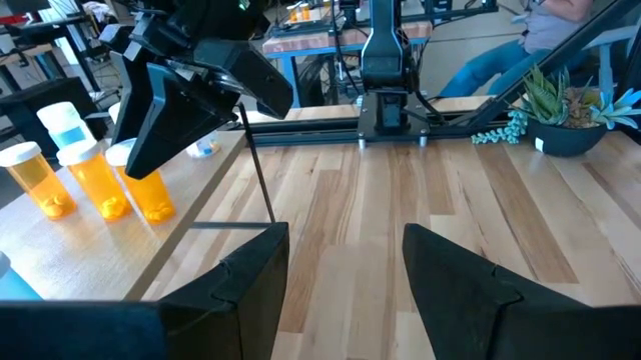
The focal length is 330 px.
required lateral move for the white cap @ [76, 153]	left
end effector approach distance the white cap @ [76, 153]	0.125m
